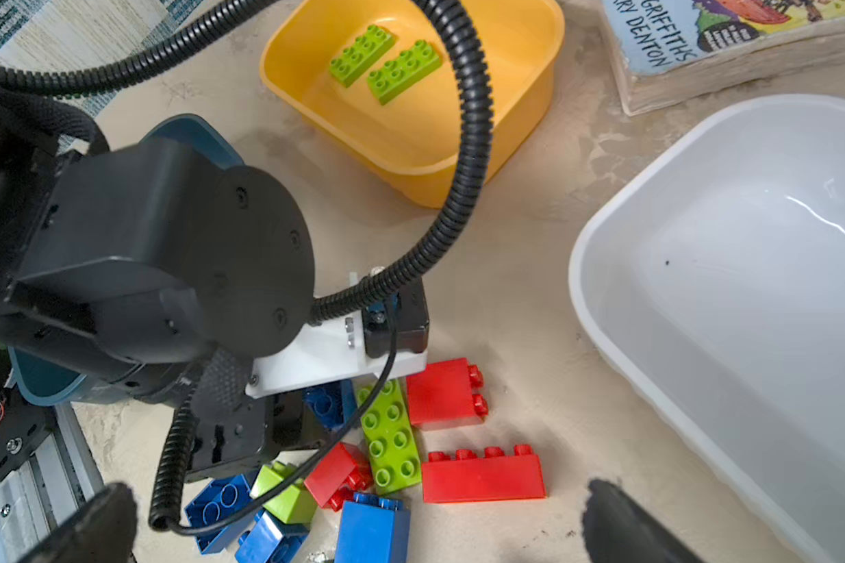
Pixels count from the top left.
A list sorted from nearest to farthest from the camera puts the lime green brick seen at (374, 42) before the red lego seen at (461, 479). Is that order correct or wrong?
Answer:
wrong
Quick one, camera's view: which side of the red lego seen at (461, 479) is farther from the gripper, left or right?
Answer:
right
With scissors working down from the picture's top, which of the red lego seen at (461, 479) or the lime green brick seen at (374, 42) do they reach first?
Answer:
the lime green brick
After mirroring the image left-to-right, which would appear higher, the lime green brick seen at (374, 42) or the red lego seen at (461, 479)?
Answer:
the lime green brick
